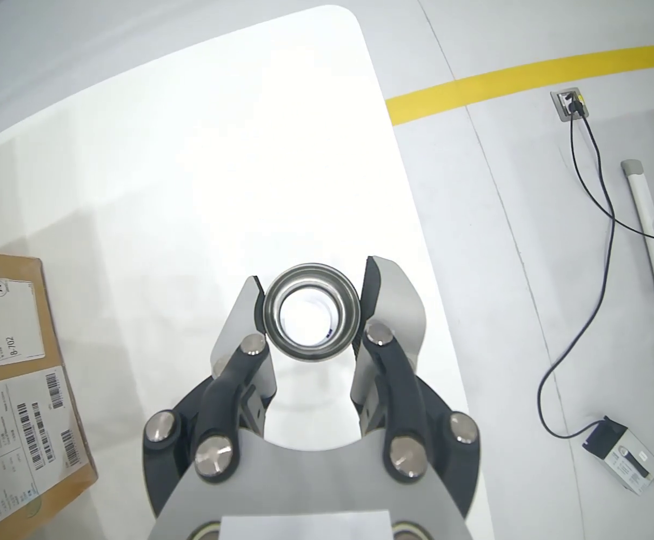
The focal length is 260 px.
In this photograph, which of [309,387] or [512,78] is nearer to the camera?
[309,387]

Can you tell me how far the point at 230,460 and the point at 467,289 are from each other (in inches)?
35.66

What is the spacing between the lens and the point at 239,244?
0.234 m

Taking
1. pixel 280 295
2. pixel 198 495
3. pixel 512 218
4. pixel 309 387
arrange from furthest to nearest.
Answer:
pixel 512 218 → pixel 309 387 → pixel 280 295 → pixel 198 495

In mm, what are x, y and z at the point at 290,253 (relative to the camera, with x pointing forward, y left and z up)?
(232, 33, 13)

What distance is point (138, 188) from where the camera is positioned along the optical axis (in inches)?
9.35

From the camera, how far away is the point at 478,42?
2.888 feet

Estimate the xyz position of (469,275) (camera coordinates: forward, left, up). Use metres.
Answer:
(0.832, -0.455, -0.025)

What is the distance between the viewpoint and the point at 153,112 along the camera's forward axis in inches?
9.37

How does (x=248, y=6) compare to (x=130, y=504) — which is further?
(x=248, y=6)

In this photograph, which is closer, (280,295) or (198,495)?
(198,495)

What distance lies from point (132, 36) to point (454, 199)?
1.426 metres

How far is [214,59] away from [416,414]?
0.321 meters

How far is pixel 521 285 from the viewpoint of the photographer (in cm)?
82.2

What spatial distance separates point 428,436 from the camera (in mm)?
63

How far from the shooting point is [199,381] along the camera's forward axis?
232 millimetres

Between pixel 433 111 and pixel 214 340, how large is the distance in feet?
3.284

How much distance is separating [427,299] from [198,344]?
0.674 feet

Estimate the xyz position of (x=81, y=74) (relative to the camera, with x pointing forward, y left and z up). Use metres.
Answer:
(0.962, 1.020, 0.809)

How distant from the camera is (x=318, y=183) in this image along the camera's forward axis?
0.232 m

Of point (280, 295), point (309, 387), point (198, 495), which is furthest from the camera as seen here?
point (309, 387)

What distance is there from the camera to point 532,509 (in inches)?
30.61

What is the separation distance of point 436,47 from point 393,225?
1068mm
